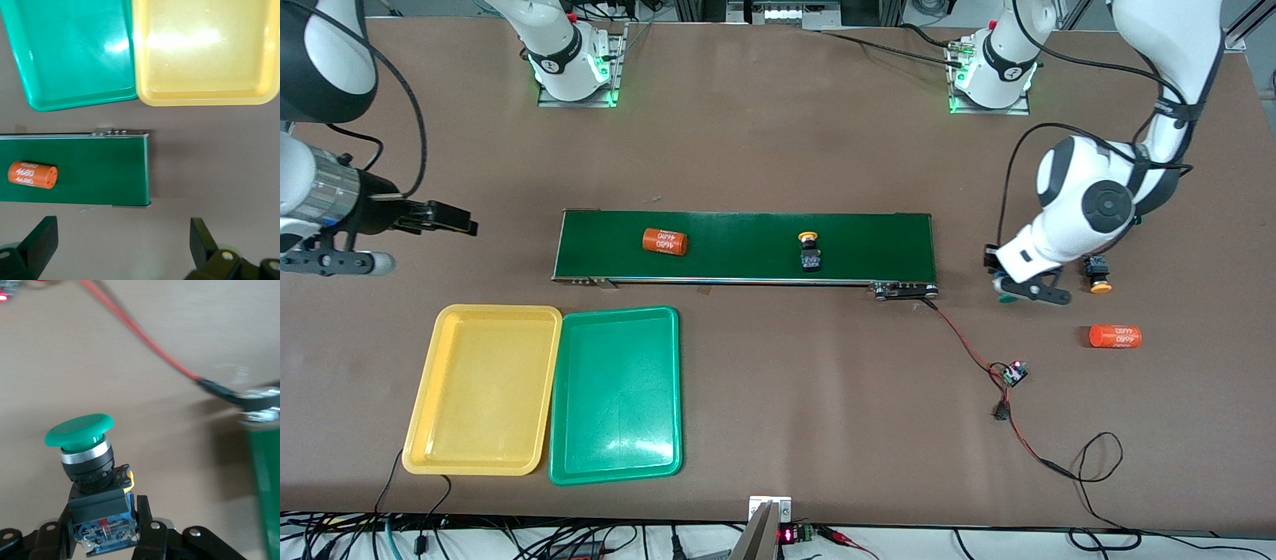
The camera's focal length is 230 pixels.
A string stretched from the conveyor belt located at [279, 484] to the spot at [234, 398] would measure 9 cm.
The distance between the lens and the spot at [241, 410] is 18 cm.
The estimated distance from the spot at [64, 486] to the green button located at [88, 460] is 14 cm.
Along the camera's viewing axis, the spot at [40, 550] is 9 cm out.
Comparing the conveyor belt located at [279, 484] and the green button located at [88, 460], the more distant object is the conveyor belt.
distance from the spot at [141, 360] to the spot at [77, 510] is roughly 15 cm
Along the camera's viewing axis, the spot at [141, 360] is 22 cm out.
